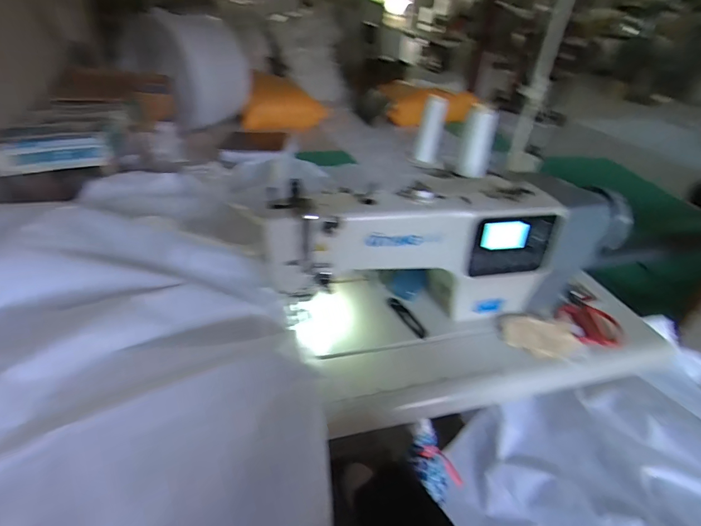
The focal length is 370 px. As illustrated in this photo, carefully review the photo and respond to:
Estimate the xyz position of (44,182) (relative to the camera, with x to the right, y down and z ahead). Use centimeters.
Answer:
(-158.5, -41.7, 192.3)

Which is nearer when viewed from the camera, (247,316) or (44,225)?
(247,316)

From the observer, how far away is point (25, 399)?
381 millimetres

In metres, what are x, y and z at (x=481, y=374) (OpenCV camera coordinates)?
(0.216, 0.183, 0.611)

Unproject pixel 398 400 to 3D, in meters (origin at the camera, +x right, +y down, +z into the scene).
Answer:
(0.074, 0.212, 0.571)

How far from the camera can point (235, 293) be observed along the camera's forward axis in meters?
0.598

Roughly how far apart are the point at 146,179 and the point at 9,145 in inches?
46.82

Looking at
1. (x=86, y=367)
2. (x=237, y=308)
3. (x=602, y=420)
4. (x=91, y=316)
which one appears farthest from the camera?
(x=602, y=420)

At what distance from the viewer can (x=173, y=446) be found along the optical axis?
0.417 metres

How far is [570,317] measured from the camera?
701 mm

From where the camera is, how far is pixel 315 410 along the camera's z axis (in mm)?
502

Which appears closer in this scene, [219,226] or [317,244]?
[317,244]

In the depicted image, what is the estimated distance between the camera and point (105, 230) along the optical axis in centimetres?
65.9

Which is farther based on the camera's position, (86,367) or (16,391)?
(86,367)

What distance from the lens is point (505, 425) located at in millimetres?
858

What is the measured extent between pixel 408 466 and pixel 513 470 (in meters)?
0.263

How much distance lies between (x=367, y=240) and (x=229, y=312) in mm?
233

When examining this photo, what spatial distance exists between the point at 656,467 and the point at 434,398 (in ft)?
1.556

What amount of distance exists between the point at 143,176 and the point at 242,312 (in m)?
0.880

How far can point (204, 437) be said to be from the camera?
434 millimetres

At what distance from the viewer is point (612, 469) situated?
712 millimetres

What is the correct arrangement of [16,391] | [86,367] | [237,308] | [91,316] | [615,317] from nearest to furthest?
1. [16,391]
2. [86,367]
3. [91,316]
4. [237,308]
5. [615,317]

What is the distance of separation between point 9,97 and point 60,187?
64.4cm
